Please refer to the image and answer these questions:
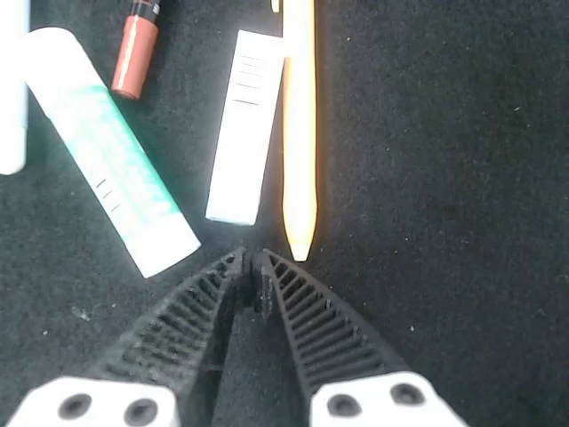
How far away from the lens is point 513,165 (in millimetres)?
149

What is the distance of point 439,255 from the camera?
0.486 ft

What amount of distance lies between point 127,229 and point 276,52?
8.1cm

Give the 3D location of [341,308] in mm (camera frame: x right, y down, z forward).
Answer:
(16, 25, 103)

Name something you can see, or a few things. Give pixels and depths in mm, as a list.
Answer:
- eraser (244, 124): 144 mm

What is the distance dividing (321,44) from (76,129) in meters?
0.094

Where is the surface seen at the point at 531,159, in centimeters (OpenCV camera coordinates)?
(9.4, -1.8, 15.1)

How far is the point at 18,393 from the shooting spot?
142 mm

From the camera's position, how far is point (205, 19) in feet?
0.488

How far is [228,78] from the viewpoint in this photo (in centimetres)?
15.1

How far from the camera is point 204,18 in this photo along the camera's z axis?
14.9cm

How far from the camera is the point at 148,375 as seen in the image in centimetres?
8.2

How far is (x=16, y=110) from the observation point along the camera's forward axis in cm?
14.5

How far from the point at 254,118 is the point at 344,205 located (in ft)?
0.150

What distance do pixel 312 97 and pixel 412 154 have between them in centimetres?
4.3
